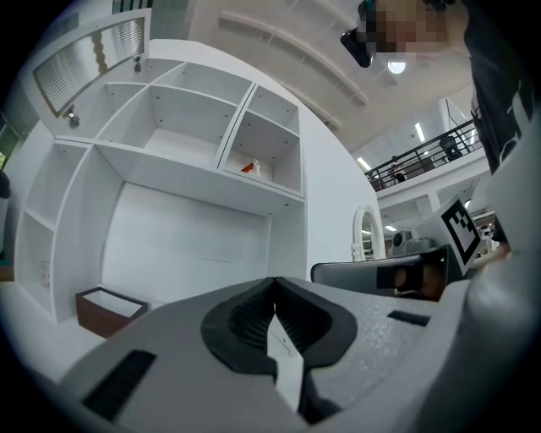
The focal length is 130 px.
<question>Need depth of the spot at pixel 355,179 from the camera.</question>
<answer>128 centimeters</answer>
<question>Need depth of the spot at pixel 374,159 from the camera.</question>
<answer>400 centimeters</answer>
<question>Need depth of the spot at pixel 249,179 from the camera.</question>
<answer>34 centimeters</answer>
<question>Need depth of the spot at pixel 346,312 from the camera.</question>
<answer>5 centimeters</answer>
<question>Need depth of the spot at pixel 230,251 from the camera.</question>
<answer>50 centimeters</answer>
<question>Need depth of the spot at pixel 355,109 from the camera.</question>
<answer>313 centimeters</answer>
